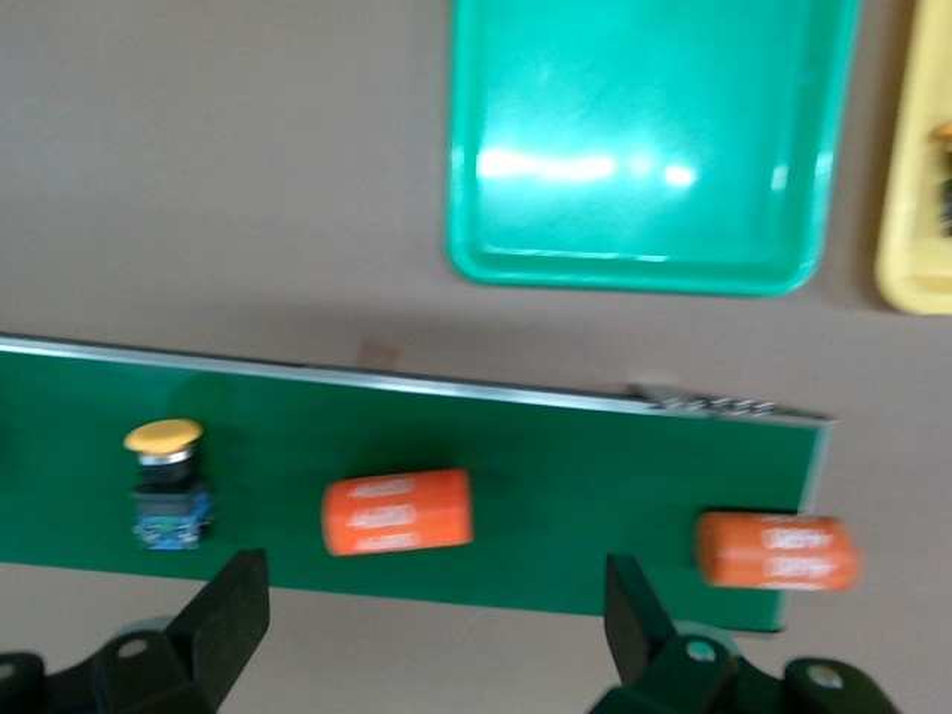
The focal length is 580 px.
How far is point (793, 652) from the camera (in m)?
0.477
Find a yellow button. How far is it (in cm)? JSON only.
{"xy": [167, 438], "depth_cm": 34.8}
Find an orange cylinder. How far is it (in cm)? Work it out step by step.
Location: (402, 512)
Opposite edges: (321, 519), (471, 505)
Span in the image = √((471 − 321)² + (519 − 505)²) = 151 px
Physical span ≈ 8.9 cm
Distance from the camera = focal length × physical span ÷ span in the image = 580 × 8.9 ÷ 151 = 34.2 cm
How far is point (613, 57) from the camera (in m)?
0.385
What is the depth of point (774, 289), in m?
0.394
